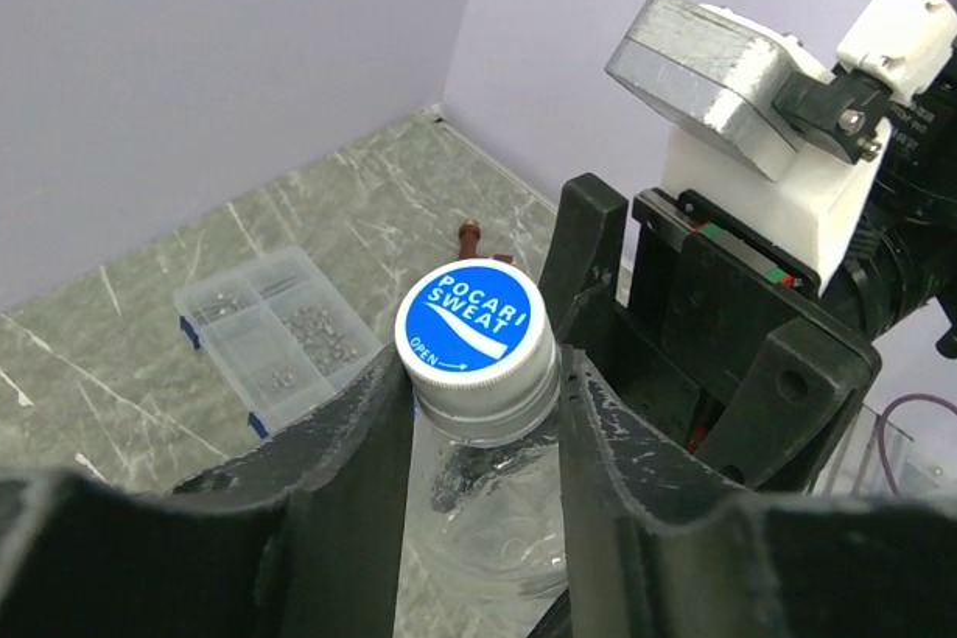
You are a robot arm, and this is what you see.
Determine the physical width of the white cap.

3 cm

